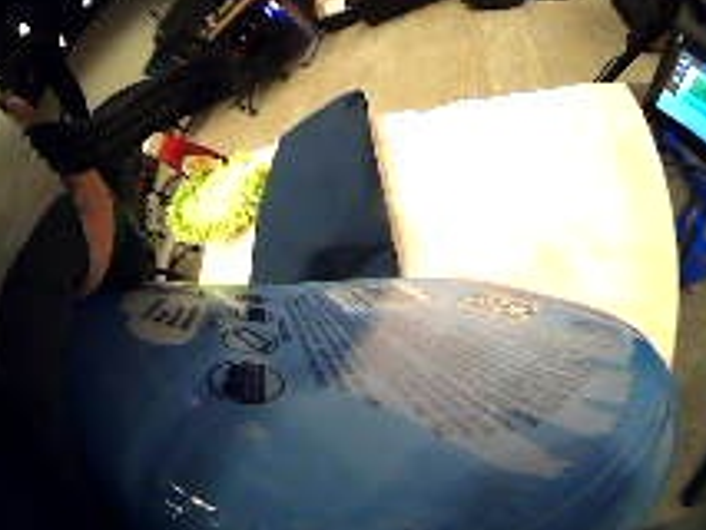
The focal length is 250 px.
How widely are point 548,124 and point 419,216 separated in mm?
139

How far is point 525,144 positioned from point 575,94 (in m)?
0.074

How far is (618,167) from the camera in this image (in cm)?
10.6

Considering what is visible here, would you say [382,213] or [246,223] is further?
[246,223]

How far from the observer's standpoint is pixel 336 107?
24.6 cm

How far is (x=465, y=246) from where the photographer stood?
0.583ft

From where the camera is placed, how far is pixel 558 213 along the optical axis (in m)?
0.137

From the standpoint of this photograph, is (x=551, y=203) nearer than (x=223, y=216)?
Yes

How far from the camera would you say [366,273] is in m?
0.204

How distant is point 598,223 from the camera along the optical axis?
119 mm

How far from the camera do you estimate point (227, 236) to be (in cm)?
37.7

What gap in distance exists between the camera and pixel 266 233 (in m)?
0.281

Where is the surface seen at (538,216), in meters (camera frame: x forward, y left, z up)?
(0.146, -0.132, 0.029)

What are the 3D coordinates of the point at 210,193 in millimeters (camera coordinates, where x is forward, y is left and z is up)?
(383, 239, 103)

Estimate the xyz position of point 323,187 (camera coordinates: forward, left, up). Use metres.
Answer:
(0.238, 0.031, 0.074)

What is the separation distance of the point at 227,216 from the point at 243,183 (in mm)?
56

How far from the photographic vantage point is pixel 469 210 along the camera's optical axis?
0.584ft

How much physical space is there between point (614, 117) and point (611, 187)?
0.067m

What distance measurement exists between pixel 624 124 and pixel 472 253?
17.2 cm

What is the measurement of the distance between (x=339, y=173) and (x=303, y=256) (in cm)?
8.5
